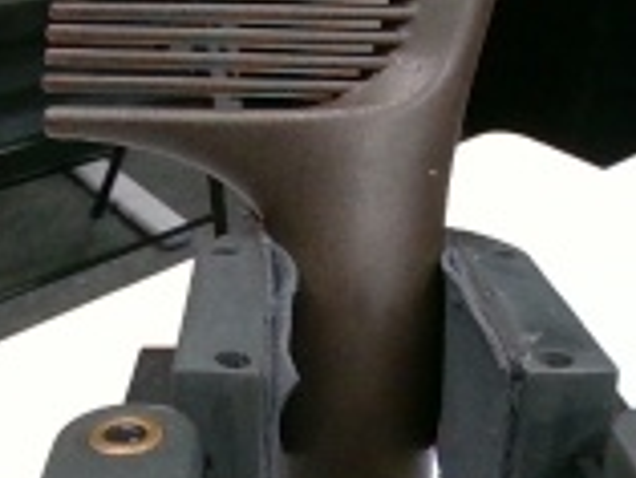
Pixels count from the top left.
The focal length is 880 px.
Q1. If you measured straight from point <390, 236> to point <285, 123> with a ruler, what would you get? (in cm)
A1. 1.7 centimeters

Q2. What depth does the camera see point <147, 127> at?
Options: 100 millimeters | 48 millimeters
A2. 100 millimeters

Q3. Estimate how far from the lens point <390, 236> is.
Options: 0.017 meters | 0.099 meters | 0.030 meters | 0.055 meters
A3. 0.099 meters

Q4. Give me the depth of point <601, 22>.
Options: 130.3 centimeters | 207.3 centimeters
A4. 130.3 centimeters

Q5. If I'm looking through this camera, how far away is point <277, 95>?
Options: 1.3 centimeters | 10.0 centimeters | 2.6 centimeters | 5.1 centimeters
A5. 10.0 centimeters

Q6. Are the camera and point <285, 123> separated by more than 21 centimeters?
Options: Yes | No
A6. No

